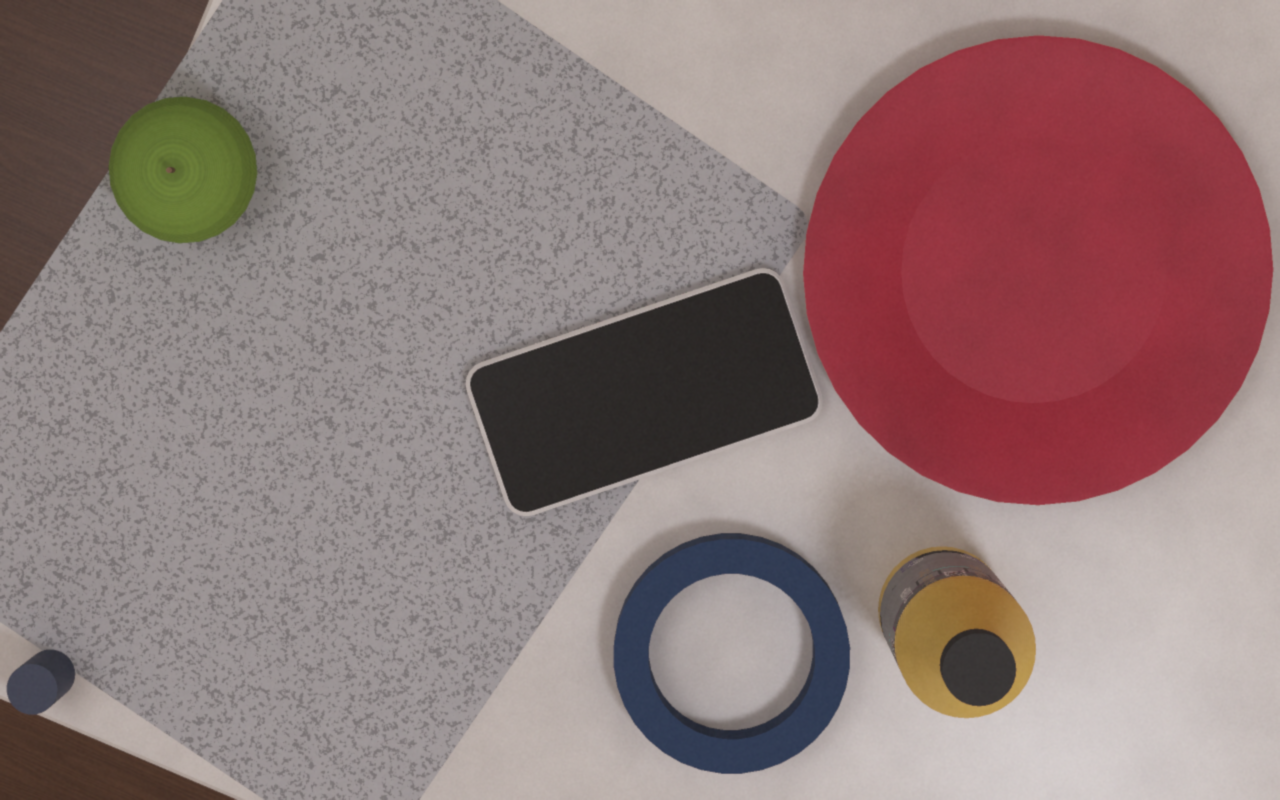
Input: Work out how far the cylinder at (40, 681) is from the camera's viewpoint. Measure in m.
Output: 1.41 m
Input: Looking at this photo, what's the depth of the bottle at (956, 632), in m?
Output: 1.29 m
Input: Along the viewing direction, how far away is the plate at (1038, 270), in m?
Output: 1.43 m
